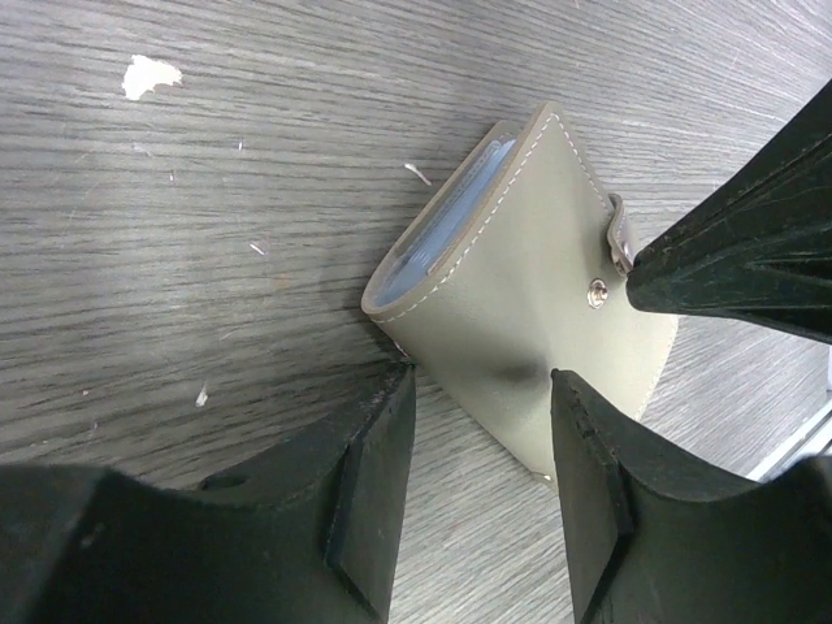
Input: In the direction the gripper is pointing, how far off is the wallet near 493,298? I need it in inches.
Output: 0.3 in.
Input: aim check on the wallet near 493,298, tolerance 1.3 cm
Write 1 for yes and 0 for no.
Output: 0
